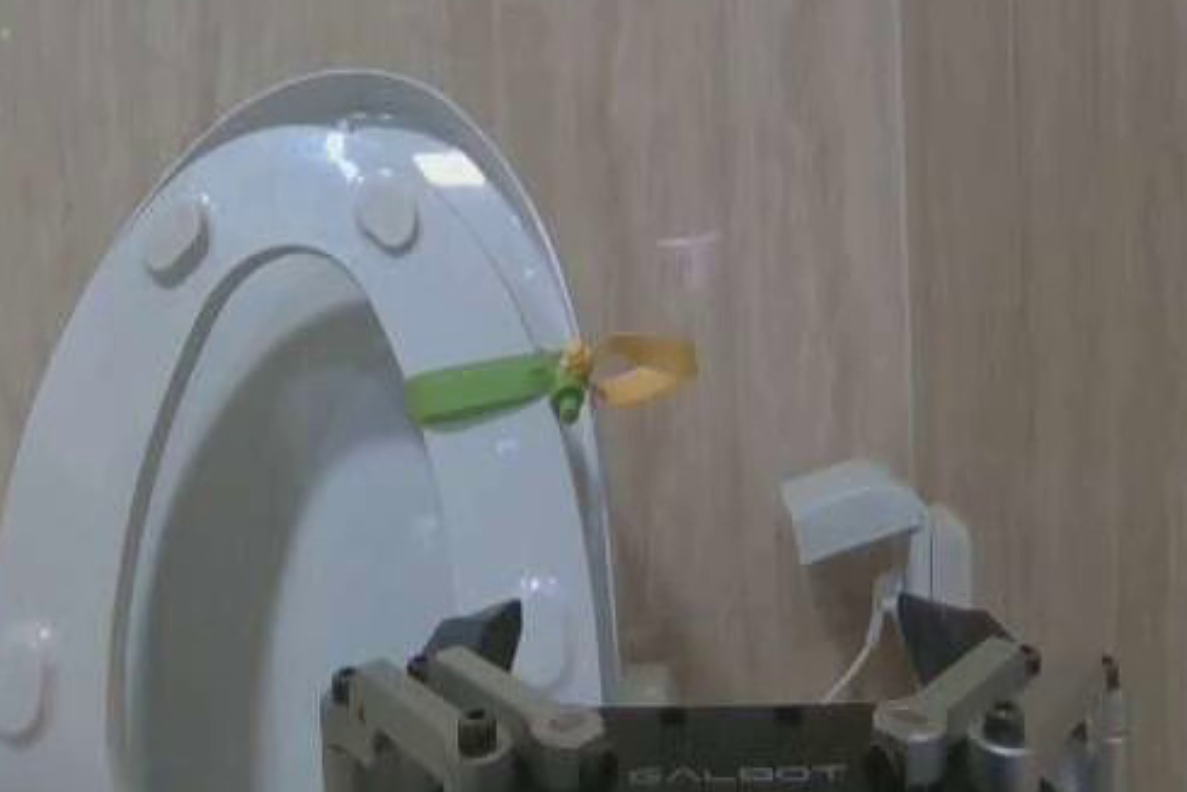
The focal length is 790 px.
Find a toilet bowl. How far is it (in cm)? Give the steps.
Pixel: (236, 526)
Edges: (3, 512), (604, 512)
Apparent size = 604 − 3 = 601 px
True size ≈ 34.9 cm
Distance = focal length × true size ÷ apparent size = 790 × 34.9 ÷ 601 = 45.9 cm
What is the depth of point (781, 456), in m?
0.74
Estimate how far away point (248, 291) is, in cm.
50.0
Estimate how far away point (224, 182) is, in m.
0.47
